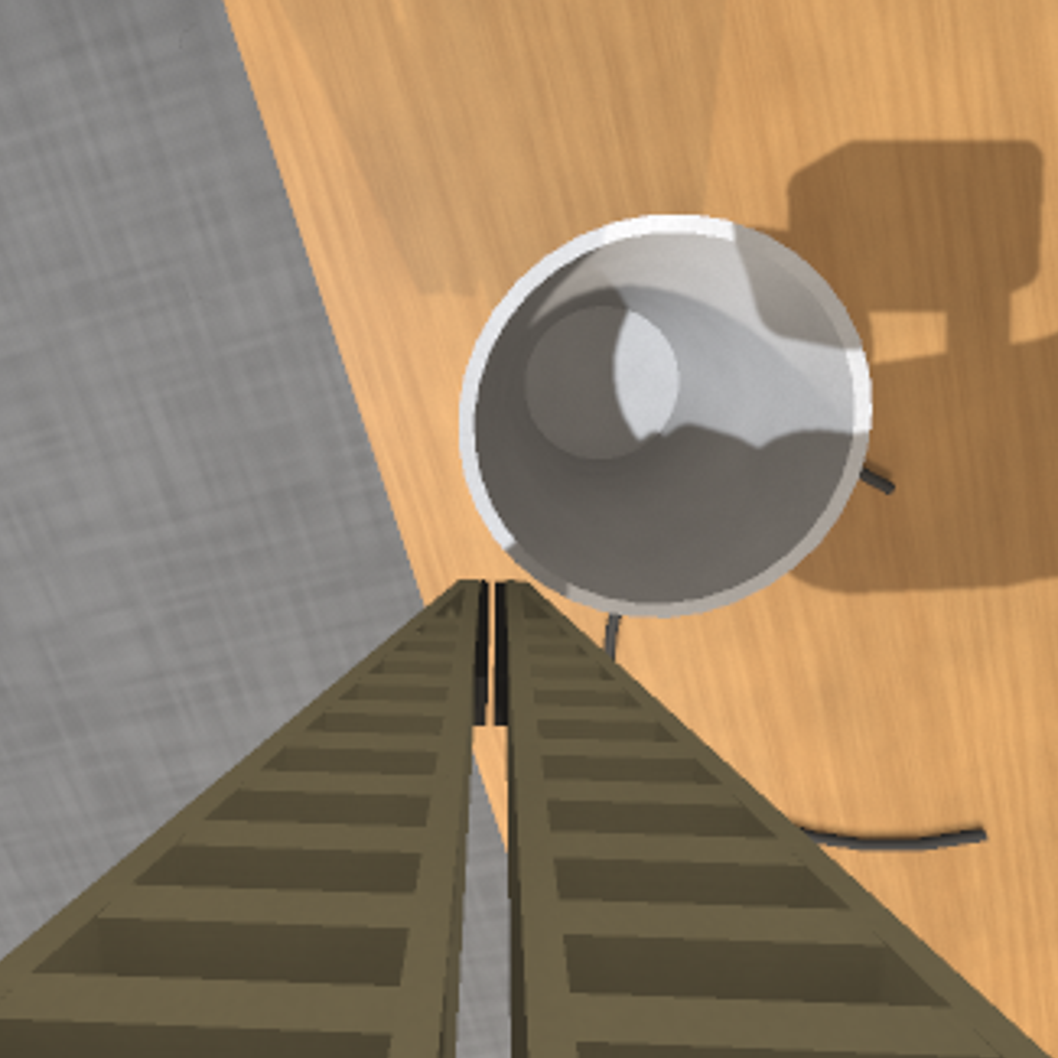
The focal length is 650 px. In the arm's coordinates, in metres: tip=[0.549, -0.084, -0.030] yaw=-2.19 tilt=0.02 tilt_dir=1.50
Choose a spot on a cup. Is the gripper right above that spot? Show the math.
Cup: at (665, 415)
Going straight down, the gripper lands at: (497, 516)
Error right in the picture ≈ 0.051 m
Error up in the picture ≈ 0.035 m
Picture right, in the arm's axes = (cos(yaw), sin(yaw)) = (cos(-2.19), sin(-2.19)) = (-0.580, -0.814)
Picture up, in the arm's axes = (-sin(yaw), cos(yaw)) = (0.814, -0.580)
Move = error right * picture right + error up * picture up = 0.051 * (-0.580, -0.814) + 0.035 * (0.814, -0.580) = (-0.001, -0.062) m
Target = tip + move = (0.549, -0.084) + (-0.001, -0.062) = (0.548, -0.146) m
Distance to move = sqrt((-0.001)^2 + (-0.062)^2) = 0.062 m
Lined up (within 0.02 m)? 0.062 >= 0.02, so no
